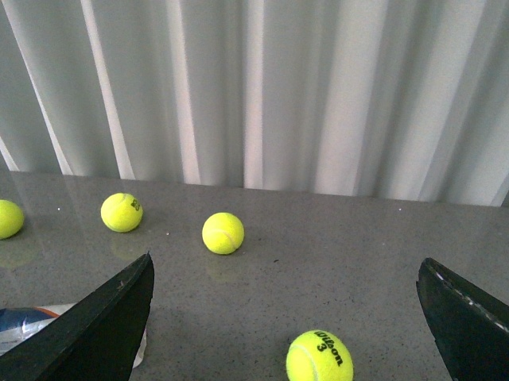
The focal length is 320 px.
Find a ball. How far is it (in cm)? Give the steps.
Pixel: (319, 356)
Endpoints: (287, 355), (350, 355)
Size in pixels = 350 - 287 = 63 px
Actual size ~ 6.3 cm
Distance from the camera = focal length * actual size / size in pixels = 320 * 6.3 / 63 = 32.0 cm
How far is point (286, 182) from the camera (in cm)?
71.6
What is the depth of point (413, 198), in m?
0.69
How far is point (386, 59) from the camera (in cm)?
56.4
